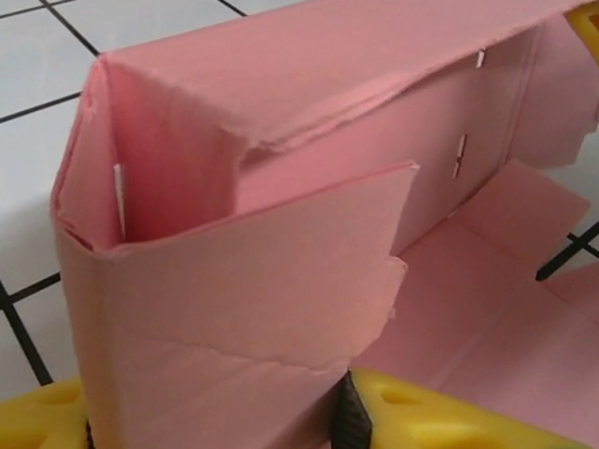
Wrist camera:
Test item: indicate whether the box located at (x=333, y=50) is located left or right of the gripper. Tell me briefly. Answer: Easy: right.
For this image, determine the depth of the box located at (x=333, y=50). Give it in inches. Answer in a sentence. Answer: That's 3.2 in.
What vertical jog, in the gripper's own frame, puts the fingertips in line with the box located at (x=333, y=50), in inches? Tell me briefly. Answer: Around 2.2 in up, I think.
